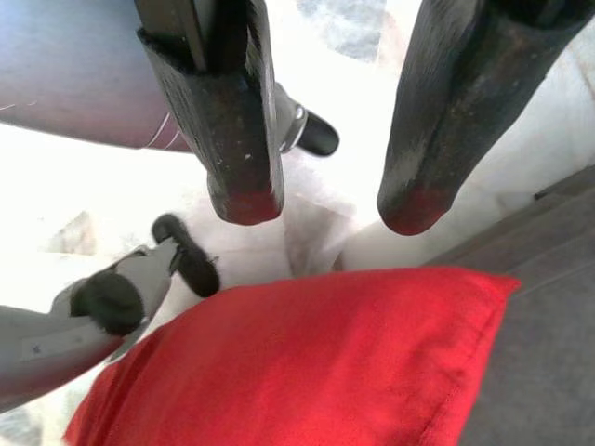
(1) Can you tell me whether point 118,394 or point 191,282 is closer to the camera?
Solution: It's point 118,394.
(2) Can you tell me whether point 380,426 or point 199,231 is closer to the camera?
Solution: It's point 380,426.
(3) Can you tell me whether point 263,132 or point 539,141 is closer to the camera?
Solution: It's point 263,132.
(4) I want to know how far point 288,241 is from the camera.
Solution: Approximately 72.8 centimetres.
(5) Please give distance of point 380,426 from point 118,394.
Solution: Close to 26.3 centimetres.
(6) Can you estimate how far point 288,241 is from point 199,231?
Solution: roughly 17.7 centimetres
